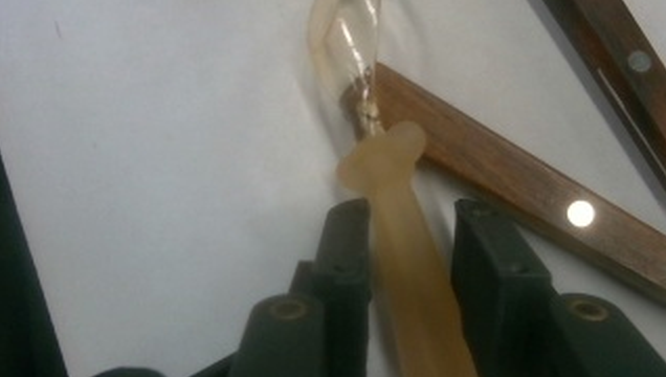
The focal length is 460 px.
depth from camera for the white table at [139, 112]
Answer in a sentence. The range from the camera to the white table at [139, 112] is 12.2 cm.
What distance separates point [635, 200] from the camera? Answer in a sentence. Point [635, 200] is at a depth of 11.2 cm.
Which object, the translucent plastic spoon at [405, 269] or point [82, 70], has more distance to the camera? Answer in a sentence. As for the translucent plastic spoon at [405, 269] and point [82, 70], the farther away is point [82, 70].
